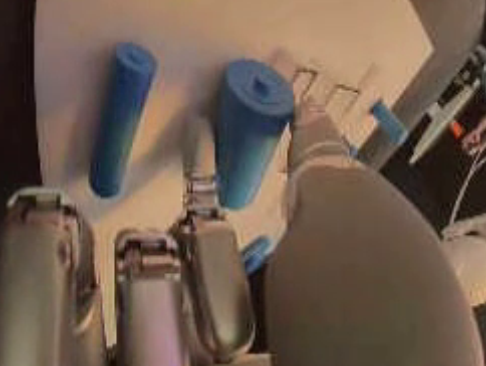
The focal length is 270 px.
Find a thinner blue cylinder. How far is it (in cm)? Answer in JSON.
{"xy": [121, 115], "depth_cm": 8.0}
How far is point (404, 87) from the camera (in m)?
0.316
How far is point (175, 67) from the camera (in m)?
0.100
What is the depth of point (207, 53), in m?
0.105
